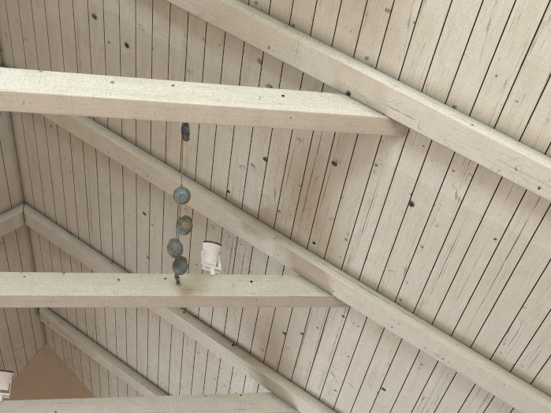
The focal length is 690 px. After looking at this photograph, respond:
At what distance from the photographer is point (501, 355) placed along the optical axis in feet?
5.87

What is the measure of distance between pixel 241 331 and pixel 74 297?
0.73 m

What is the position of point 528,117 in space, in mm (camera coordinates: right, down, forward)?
(530, -183, 1483)

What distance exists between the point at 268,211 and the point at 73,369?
1870mm

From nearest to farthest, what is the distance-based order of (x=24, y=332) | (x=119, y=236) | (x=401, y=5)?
(x=401, y=5), (x=119, y=236), (x=24, y=332)

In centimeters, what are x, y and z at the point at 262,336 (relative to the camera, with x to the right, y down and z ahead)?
(-5, 45, 238)

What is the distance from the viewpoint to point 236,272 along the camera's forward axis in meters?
2.30

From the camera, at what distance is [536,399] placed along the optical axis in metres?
1.73

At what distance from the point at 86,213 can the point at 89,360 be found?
3.12 ft

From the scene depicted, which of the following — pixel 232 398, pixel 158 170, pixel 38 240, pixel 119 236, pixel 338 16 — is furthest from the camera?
pixel 38 240

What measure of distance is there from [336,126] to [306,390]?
43.4 inches

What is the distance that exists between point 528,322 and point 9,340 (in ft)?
8.08

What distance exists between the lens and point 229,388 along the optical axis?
8.76ft

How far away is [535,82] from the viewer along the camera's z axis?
1.44 m

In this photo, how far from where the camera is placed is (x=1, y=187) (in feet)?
9.16

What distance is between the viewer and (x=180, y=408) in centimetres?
233

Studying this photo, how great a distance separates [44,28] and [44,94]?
3.00 feet

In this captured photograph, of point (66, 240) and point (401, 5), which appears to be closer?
point (401, 5)

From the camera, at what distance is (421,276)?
1.84m

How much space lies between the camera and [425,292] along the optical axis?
1.85m

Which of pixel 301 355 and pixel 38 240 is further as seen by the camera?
pixel 38 240

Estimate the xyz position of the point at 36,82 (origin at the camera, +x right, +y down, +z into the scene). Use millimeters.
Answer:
(-492, -249, 1523)
